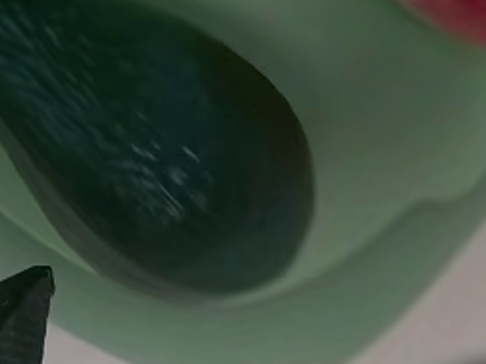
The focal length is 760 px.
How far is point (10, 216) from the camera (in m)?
0.203
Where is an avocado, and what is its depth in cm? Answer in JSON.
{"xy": [161, 155], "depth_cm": 16.2}
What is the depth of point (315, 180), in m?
0.219
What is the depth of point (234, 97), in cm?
17.3
